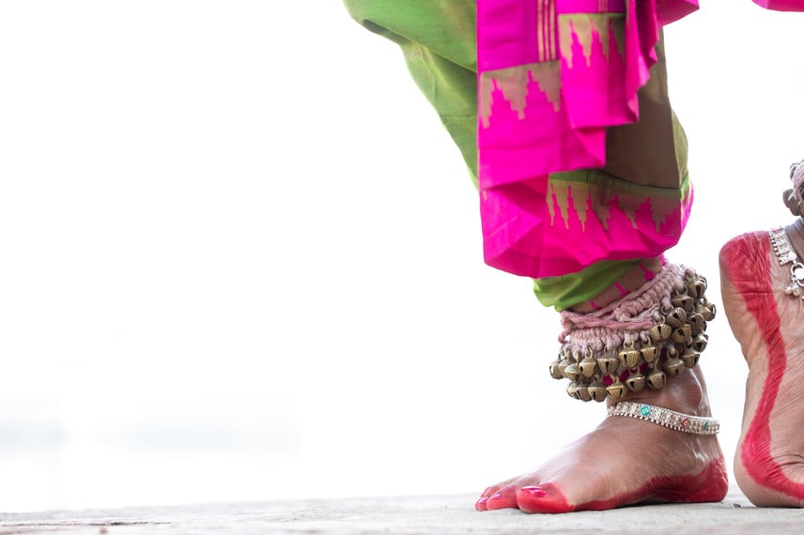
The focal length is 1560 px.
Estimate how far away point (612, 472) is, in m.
1.193
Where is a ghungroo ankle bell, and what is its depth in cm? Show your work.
Pixel: (635, 339)
Endpoints: (553, 377), (704, 298)
Size in the image = √((704 − 553)² + (377 − 298)²) = 170 px
Actual size ≈ 13.9 cm
Distance from the camera = focal length × actual size / size in the image = 1560 × 13.9 / 170 = 127.6 cm
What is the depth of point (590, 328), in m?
1.274
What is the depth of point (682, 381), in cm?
128.1
